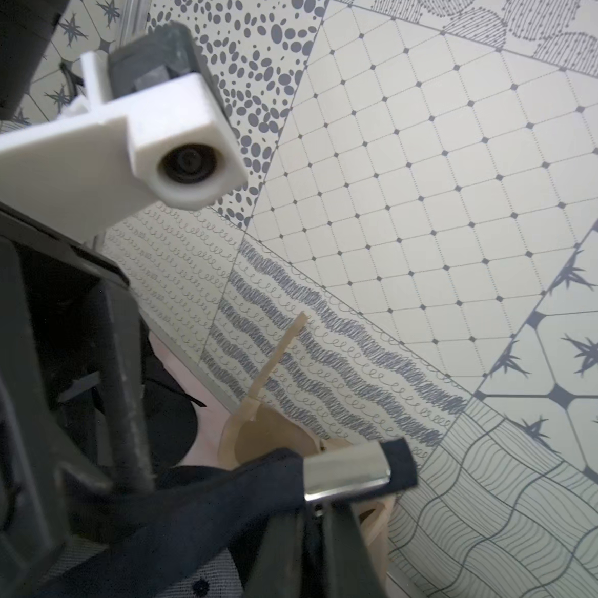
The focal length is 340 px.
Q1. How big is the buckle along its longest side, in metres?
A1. 0.019 metres

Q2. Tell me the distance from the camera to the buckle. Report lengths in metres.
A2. 0.075 metres

